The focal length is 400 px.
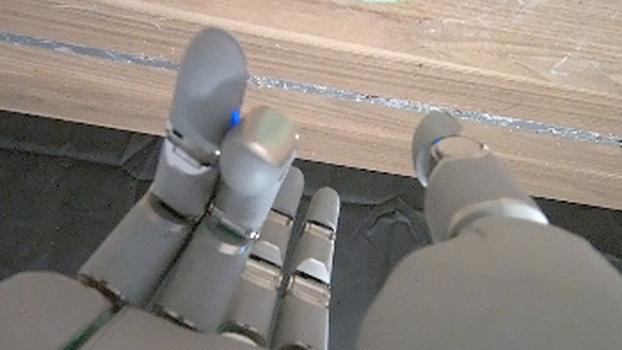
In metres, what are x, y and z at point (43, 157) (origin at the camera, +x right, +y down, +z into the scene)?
(-0.381, -0.023, 0.541)

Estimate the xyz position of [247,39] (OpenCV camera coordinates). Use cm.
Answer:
(-4.6, -8.5, 29.0)

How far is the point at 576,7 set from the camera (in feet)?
0.757

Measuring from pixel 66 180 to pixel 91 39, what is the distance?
1.010 feet

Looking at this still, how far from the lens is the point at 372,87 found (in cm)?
34.3

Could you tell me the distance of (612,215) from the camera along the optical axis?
2.302 ft

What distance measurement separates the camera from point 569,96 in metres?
0.326

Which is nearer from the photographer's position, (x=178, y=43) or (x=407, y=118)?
(x=178, y=43)

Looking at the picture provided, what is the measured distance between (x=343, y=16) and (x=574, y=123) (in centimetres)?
24.3

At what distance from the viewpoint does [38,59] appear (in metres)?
0.358

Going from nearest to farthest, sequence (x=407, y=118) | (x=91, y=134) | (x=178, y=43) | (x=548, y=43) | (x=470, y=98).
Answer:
(x=548, y=43) → (x=178, y=43) → (x=470, y=98) → (x=407, y=118) → (x=91, y=134)

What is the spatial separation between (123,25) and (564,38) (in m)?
0.280

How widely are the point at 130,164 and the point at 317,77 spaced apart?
0.351 meters

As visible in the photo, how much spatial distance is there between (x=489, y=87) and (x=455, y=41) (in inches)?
2.83

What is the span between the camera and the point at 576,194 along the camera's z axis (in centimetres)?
63.0

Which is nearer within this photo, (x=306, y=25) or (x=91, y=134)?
(x=306, y=25)

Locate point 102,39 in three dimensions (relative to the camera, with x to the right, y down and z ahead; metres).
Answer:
(-0.162, -0.095, 0.310)

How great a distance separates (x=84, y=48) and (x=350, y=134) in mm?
275

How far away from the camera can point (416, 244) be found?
24.76 inches

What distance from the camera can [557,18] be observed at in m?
0.240

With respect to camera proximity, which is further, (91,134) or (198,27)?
(91,134)

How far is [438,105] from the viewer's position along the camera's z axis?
14.38 inches

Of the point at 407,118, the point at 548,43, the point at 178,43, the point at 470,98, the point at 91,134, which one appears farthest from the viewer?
the point at 91,134
